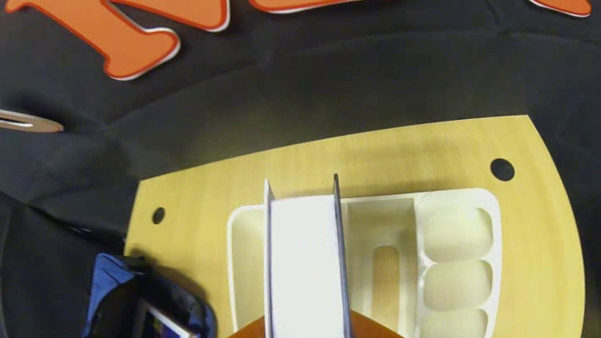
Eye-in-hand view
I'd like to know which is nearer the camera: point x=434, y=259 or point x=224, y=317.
Point x=434, y=259
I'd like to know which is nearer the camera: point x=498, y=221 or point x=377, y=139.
Point x=498, y=221
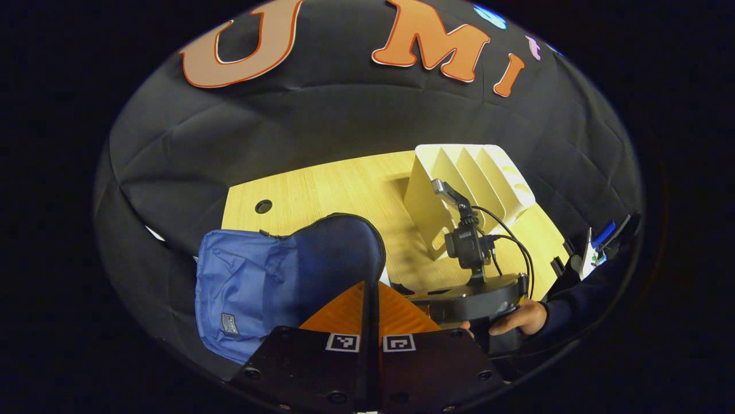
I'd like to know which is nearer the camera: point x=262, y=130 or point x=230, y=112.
Point x=230, y=112
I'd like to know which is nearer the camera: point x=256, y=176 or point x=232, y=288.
Point x=232, y=288
